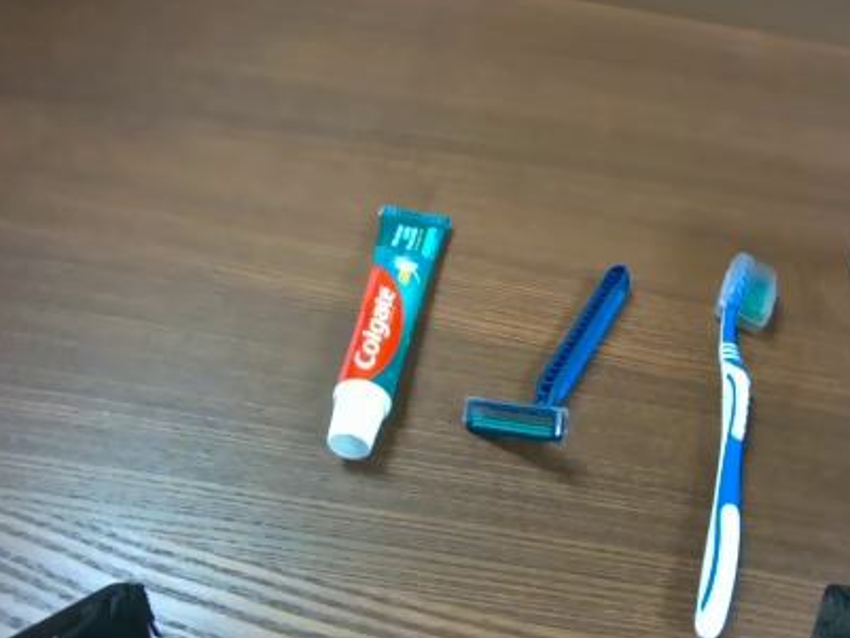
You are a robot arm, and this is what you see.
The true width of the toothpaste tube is 0.022 m.
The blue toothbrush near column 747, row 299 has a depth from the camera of 0.314 m.
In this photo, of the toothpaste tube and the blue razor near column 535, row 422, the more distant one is the toothpaste tube.
